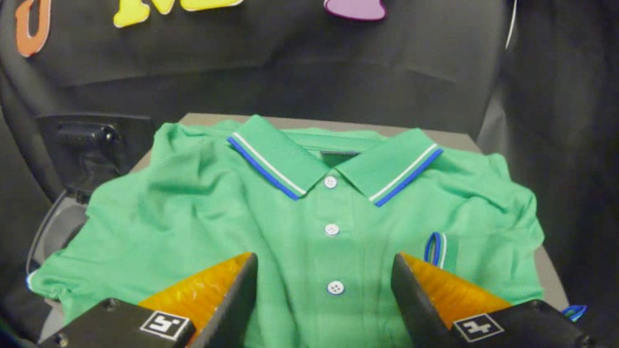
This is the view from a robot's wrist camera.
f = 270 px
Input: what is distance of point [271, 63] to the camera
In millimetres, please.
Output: 558 millimetres
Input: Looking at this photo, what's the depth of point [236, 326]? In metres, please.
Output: 0.094 metres
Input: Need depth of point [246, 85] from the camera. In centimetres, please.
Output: 60.4 centimetres
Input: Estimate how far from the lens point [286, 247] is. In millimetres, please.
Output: 149 millimetres
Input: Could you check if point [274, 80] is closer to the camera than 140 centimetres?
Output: yes
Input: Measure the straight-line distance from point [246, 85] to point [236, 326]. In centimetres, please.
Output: 61.5 centimetres
